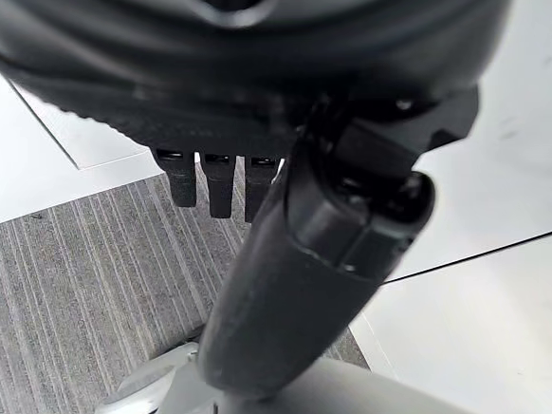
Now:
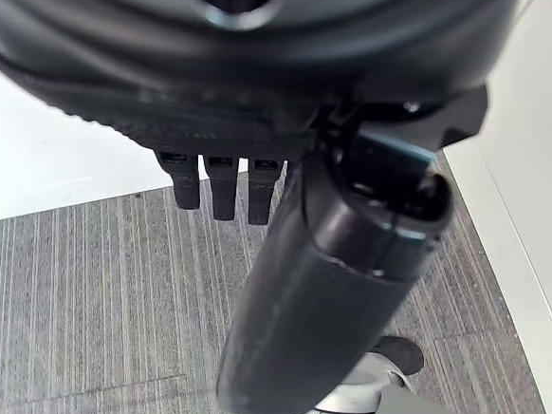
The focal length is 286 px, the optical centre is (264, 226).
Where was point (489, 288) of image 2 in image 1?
hidden
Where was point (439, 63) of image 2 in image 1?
on the gripper
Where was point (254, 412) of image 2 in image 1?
on the gripper
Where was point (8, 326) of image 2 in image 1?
out of view
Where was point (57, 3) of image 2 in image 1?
on the gripper
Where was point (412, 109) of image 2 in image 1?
on the gripper
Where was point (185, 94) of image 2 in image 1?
on the gripper
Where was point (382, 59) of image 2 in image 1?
on the gripper
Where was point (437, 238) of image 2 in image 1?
on the gripper
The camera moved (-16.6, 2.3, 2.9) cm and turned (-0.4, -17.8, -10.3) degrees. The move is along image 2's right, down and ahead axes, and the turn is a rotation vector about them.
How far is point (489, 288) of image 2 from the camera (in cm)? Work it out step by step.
Same point in image 1: hidden, so can't triangulate
Depth by eye ≈ 53.3 cm
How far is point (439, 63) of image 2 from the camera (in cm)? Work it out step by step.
Same point in image 1: it moves with the camera, so can't triangulate
Depth by eye ≈ 4.5 cm
